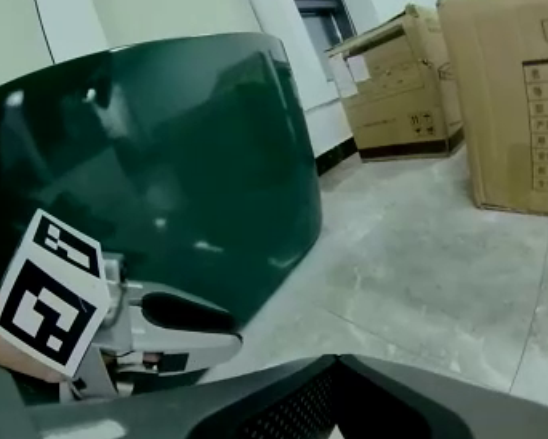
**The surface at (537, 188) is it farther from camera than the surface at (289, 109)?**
No

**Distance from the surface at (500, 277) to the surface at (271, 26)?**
The distance of the surface at (271, 26) from the surface at (500, 277) is about 1380 mm.

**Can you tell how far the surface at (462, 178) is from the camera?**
From the viewpoint of this photo, the surface at (462, 178) is 530 mm away.

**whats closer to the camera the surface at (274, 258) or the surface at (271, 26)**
The nearer to the camera, of the surface at (274, 258) and the surface at (271, 26), is the surface at (274, 258).

